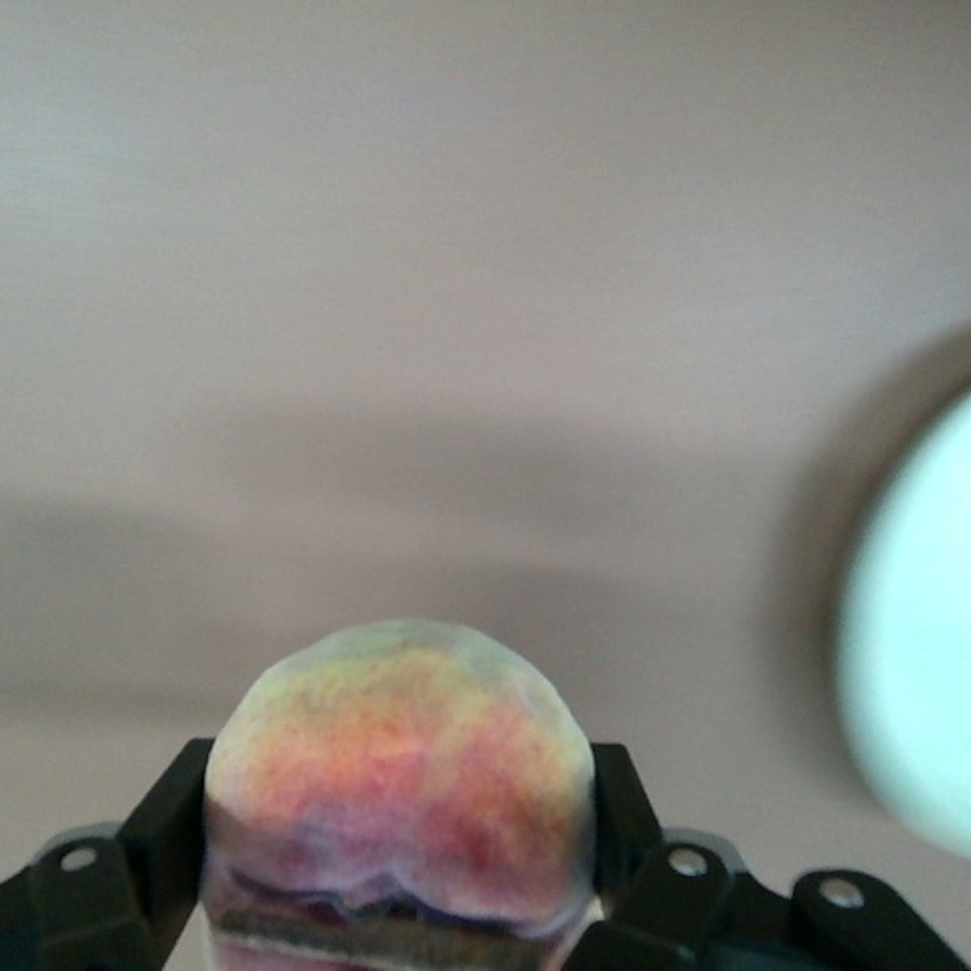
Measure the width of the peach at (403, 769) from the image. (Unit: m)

about 0.065m

